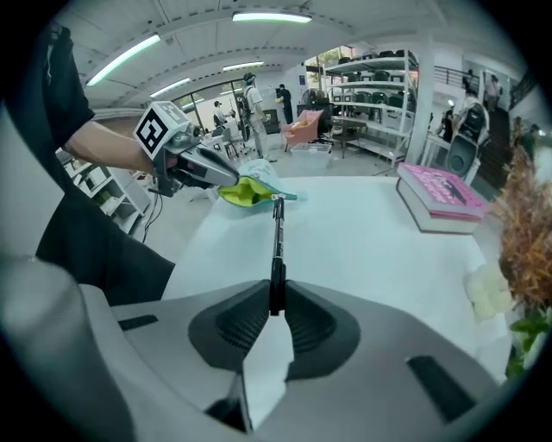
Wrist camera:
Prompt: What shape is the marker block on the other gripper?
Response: It is shaped like a cube.

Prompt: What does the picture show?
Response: A wide-angle view from a gripper over a white table with a pink-covered book and a green and light blue item held by another gripper, in a busy room with shelves and people.

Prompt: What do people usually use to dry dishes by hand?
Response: A dish towel

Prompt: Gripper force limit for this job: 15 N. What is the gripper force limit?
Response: 15 N

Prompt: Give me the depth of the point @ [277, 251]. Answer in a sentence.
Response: It's 5.0 inches away.

